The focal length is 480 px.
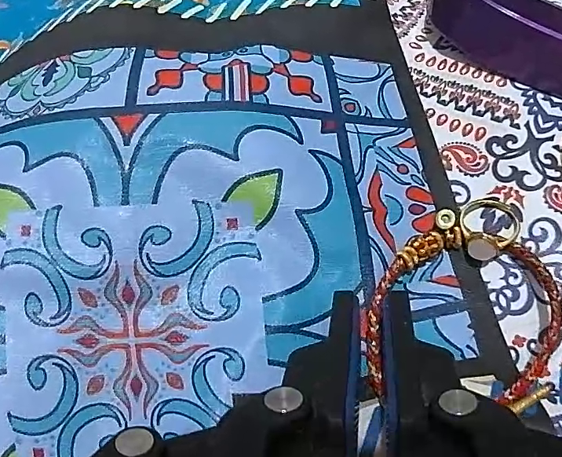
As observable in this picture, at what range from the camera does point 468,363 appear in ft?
0.376

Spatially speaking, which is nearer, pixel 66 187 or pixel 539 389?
pixel 539 389

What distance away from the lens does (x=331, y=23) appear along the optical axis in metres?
0.176

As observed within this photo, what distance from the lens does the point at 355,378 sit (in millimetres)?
90

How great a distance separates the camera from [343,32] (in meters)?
0.175

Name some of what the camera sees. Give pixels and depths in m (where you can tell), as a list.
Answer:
- patchwork bedspread (123, 181): 0.134 m
- braided red-and-gold bracelet (543, 308)

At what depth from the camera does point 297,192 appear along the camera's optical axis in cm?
13.9

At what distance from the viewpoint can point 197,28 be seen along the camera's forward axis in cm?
17.0

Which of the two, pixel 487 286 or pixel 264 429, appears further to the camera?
pixel 487 286

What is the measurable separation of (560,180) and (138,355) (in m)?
0.137

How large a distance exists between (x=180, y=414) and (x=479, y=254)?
95mm

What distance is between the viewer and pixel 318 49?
0.550 ft

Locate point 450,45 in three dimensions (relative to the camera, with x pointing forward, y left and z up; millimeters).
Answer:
(172, -65, 72)

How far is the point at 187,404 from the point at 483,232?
3.85 inches

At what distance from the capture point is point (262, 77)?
15.3 cm

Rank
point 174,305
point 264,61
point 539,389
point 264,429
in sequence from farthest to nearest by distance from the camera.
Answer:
point 264,61 → point 174,305 → point 539,389 → point 264,429

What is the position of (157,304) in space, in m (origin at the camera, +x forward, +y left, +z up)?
(0.127, 0.034, -0.020)
